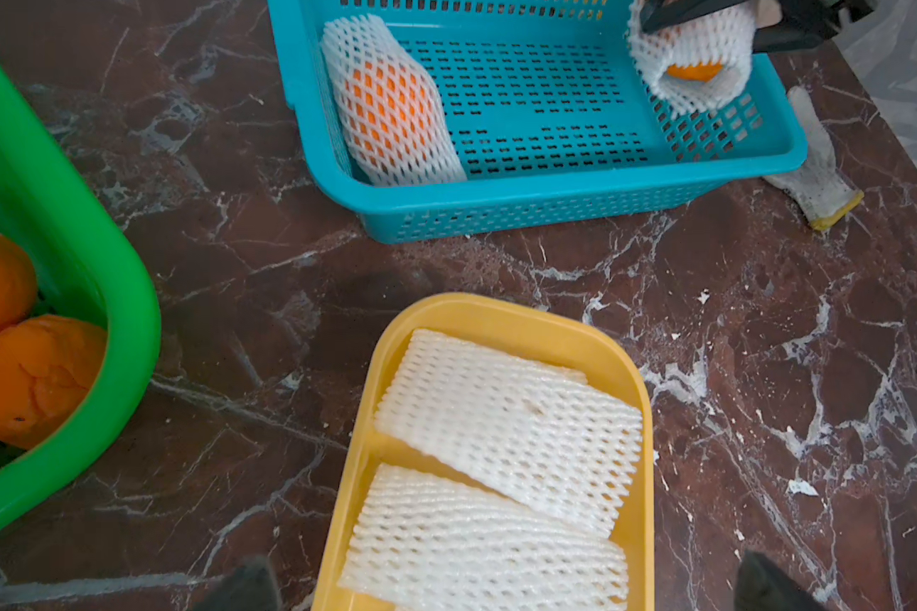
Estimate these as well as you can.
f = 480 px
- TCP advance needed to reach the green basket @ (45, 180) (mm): 139
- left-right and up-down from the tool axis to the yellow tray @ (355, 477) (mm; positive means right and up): [-69, -80]
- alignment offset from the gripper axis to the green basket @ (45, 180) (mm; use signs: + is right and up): [-191, 43]
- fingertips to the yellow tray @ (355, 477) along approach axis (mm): 106
